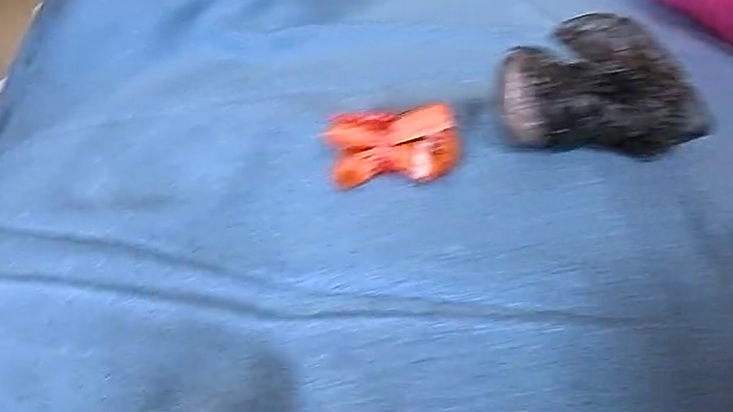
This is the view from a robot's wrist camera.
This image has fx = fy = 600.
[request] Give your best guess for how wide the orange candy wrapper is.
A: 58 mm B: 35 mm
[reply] B: 35 mm
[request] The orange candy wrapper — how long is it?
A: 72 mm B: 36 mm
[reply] A: 72 mm
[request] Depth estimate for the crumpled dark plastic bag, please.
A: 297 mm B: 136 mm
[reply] A: 297 mm
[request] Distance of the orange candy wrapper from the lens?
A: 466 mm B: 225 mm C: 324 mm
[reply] C: 324 mm
